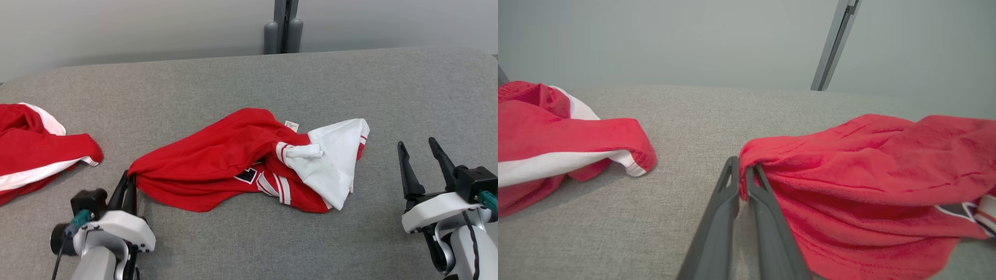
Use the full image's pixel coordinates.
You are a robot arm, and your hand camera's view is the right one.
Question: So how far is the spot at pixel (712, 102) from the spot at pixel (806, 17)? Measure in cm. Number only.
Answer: 43.1

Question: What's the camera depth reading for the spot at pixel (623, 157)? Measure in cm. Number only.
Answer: 15.6

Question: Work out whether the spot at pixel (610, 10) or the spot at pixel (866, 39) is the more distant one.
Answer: spot at pixel (866, 39)

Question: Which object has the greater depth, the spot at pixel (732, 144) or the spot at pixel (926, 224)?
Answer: spot at pixel (732, 144)

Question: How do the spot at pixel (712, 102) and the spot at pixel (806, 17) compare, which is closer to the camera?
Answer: spot at pixel (712, 102)

